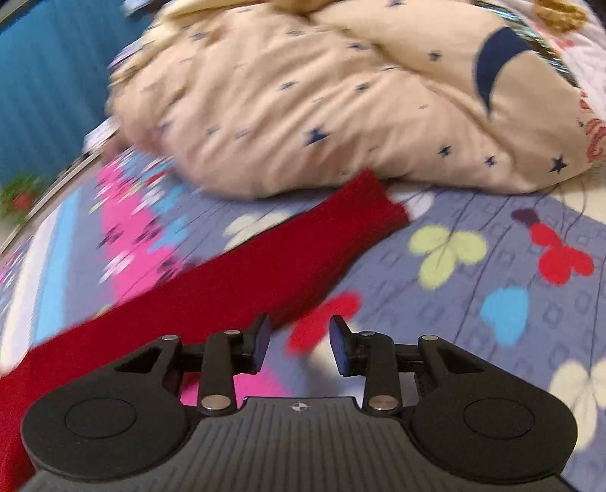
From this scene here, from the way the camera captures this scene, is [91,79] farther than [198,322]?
Yes

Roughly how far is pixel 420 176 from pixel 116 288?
40.6 centimetres

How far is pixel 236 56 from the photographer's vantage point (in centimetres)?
28.1

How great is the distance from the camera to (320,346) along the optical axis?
190mm

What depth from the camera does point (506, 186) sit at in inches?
8.78

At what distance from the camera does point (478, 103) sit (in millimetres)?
212

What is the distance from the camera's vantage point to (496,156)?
227 mm

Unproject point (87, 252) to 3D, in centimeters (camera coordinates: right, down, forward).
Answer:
(-43.2, -0.1, 46.1)

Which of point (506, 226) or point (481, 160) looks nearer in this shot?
point (506, 226)

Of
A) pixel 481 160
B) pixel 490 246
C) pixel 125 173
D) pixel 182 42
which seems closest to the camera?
pixel 490 246

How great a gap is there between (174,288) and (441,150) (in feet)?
0.986

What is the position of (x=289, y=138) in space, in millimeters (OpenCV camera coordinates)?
(-11, -127, 297)

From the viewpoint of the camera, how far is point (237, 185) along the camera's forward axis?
365 millimetres

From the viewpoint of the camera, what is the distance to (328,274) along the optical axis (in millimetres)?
224

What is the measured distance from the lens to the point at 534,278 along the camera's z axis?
0.528 feet

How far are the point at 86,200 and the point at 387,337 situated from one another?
1090mm

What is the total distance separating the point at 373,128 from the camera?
26.2 centimetres

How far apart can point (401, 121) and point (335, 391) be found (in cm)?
25.0

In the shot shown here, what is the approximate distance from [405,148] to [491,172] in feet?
0.309

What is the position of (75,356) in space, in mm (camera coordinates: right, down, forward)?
(-250, 116, 228)

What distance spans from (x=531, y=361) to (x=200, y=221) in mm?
402

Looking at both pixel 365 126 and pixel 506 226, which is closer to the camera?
pixel 506 226

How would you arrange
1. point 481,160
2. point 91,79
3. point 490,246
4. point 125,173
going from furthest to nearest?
point 91,79, point 125,173, point 481,160, point 490,246
